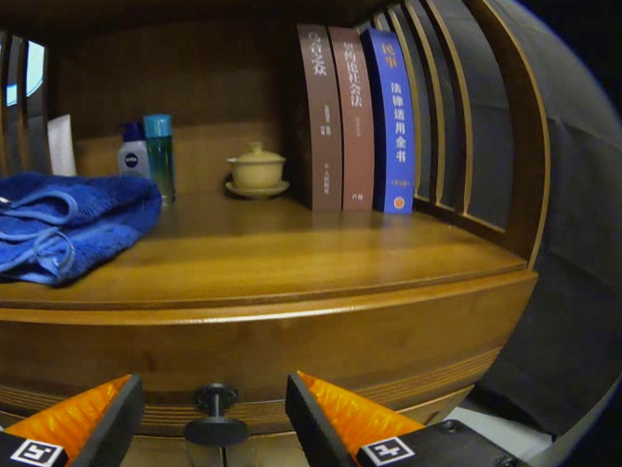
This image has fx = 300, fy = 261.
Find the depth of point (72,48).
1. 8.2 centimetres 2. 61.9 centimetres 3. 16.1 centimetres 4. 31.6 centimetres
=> 4
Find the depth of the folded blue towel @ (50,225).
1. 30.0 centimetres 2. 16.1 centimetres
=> 2
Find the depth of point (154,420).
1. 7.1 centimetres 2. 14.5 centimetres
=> 2
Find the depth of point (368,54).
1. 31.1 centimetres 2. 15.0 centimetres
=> 1
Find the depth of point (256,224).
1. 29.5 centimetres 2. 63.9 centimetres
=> 1
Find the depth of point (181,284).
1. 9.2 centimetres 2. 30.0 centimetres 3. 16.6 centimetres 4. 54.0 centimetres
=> 3
